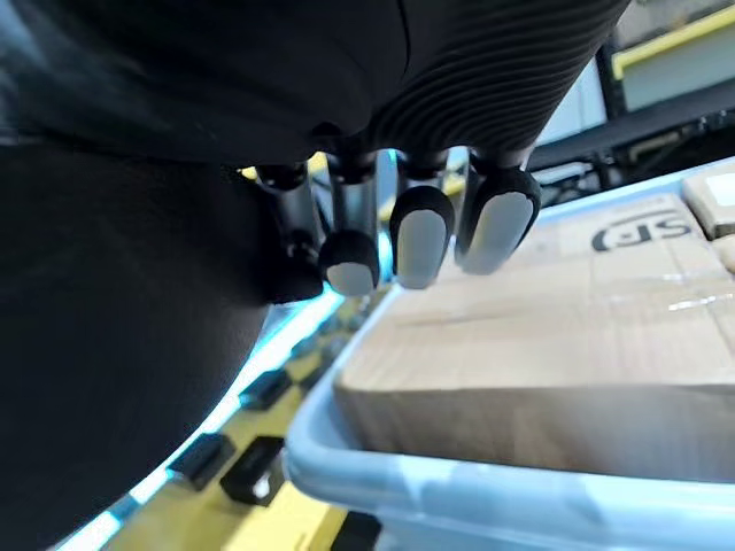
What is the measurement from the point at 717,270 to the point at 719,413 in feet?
0.30

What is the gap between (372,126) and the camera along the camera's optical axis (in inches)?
2.96

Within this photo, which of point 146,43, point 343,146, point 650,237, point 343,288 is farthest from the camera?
point 650,237

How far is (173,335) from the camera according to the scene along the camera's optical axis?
0.07m

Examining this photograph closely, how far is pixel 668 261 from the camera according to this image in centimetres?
22.2

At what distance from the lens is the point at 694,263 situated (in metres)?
0.21

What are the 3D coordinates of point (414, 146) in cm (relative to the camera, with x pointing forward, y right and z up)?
(8.0, 1.3, 3.3)

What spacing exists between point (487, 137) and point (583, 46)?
0.080 ft

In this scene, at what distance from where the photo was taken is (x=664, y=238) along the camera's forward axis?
0.819ft

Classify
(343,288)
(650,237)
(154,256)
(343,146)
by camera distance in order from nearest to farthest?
(154,256), (343,146), (343,288), (650,237)

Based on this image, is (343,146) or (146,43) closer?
(146,43)

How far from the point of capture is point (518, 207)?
3.63 inches

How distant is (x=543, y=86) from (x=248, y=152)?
0.175 feet

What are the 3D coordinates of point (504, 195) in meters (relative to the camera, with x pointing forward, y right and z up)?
(0.090, 0.038, 0.024)

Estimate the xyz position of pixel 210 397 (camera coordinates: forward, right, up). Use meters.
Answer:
(0.081, -0.035, -0.026)

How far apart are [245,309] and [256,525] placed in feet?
1.86

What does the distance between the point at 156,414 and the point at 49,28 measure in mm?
65

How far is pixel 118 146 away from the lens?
2.20 inches

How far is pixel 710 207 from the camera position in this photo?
10.11 inches

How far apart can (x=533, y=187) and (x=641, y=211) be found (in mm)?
295

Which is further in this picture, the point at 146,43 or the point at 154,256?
the point at 154,256

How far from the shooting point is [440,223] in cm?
9.7

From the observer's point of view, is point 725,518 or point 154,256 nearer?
point 154,256
